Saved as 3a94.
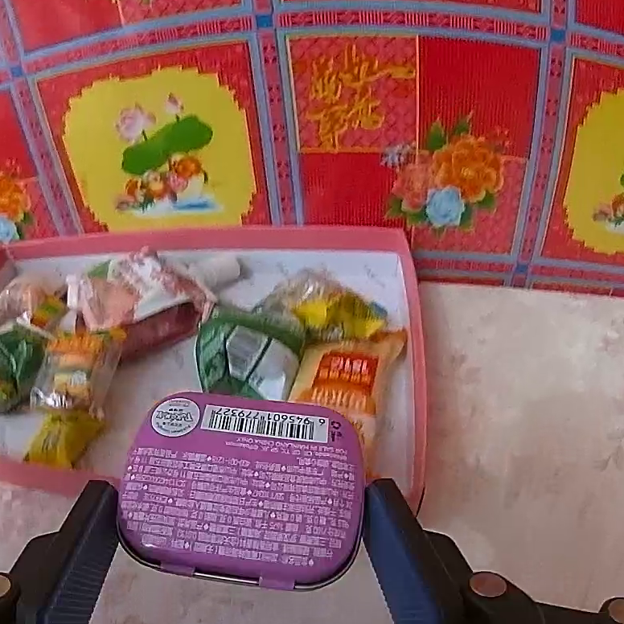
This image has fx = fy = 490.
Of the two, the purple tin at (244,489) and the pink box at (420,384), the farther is the pink box.
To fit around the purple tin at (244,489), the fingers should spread 5.7 cm.
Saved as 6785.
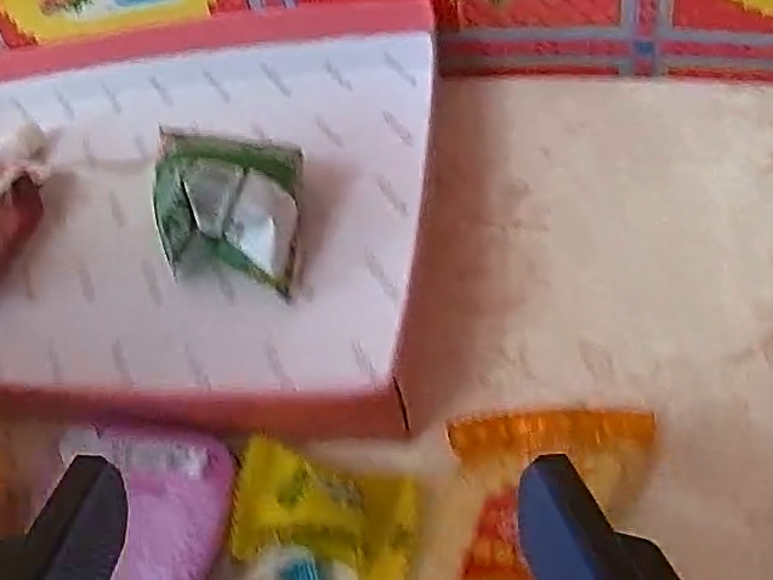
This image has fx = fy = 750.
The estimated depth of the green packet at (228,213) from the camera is 22.4 cm.
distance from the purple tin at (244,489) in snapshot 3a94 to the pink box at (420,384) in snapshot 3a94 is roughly 10.7 cm
